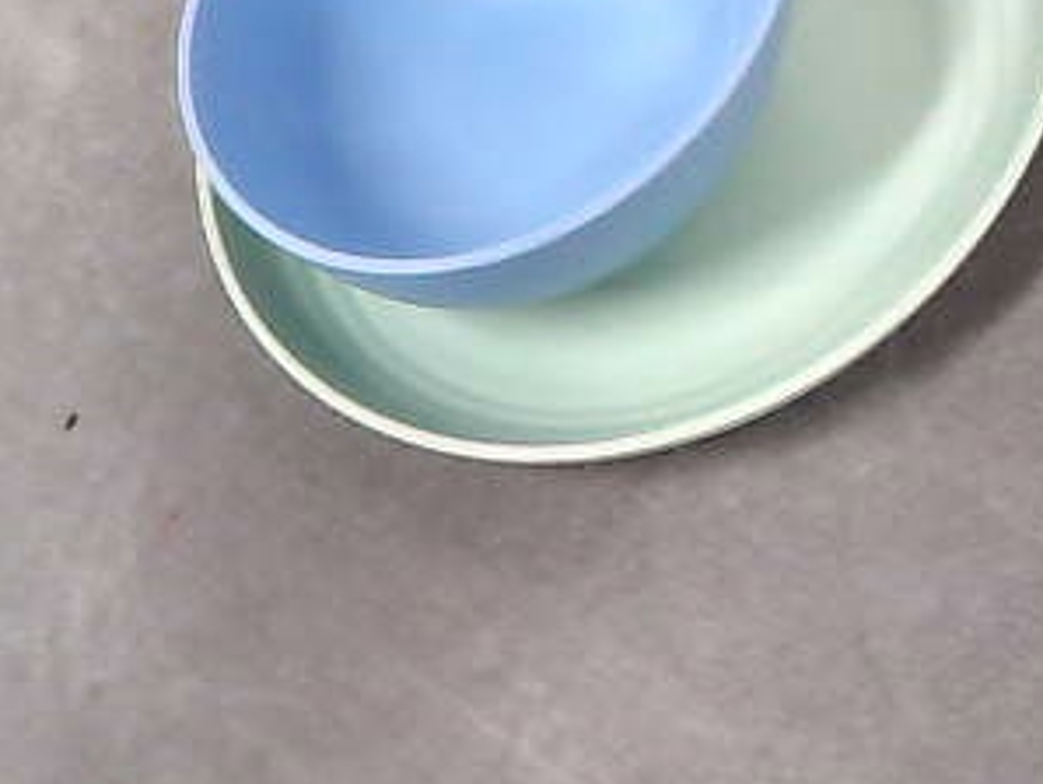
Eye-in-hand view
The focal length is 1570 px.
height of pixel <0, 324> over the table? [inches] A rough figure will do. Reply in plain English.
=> It's 0 in up.
